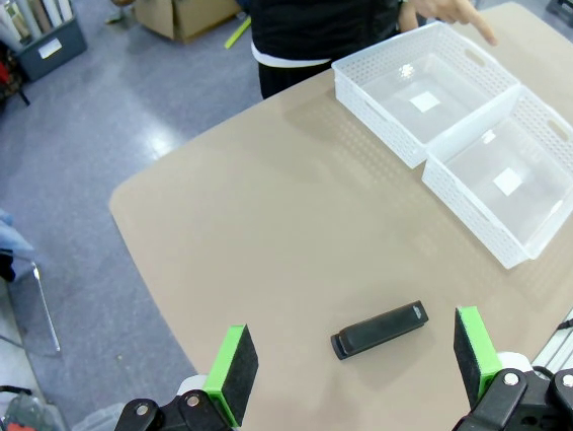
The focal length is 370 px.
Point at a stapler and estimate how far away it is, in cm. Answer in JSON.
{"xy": [380, 329], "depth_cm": 41.3}
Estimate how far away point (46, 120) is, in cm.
179.1
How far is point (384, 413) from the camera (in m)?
0.41
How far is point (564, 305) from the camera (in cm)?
47.7
